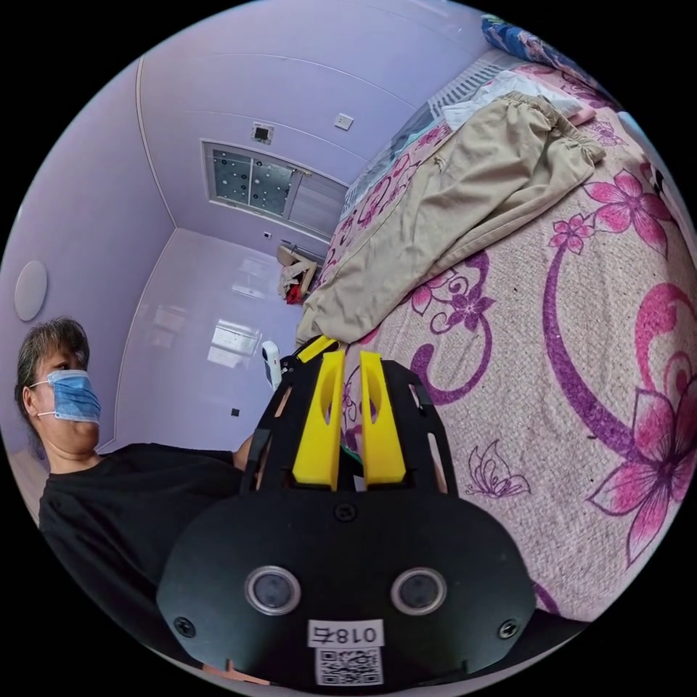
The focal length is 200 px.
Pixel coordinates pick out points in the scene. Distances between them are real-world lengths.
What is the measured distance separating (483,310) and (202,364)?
10.117 feet

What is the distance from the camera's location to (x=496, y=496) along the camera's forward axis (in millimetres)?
135

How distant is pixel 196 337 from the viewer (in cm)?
234.5

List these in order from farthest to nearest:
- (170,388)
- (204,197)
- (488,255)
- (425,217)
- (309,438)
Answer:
1. (170,388)
2. (204,197)
3. (425,217)
4. (488,255)
5. (309,438)

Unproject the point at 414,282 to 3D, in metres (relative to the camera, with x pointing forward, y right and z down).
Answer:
(0.329, 0.110, -0.125)

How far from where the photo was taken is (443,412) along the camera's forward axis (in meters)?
0.219

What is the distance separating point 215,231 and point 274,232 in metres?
1.011

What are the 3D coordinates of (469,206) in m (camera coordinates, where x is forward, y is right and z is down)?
(0.216, 0.168, -0.212)

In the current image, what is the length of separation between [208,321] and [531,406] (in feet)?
10.453

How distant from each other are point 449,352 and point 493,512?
0.625ft

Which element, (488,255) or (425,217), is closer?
(488,255)

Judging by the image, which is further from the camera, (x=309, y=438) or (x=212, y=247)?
(x=212, y=247)

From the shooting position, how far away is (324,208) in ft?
5.665

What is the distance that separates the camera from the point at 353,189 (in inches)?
48.25

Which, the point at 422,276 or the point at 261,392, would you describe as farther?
the point at 261,392

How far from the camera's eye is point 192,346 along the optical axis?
7.615 feet

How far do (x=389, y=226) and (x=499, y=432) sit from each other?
0.493 meters

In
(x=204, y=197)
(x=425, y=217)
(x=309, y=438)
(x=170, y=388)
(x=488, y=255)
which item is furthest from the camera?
(x=170, y=388)

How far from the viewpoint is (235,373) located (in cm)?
258.8

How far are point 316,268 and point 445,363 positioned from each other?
2.670 meters

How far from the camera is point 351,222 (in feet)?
3.079

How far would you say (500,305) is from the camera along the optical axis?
0.194 metres

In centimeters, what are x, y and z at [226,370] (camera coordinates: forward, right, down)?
(253.6, -172.1, 20.6)
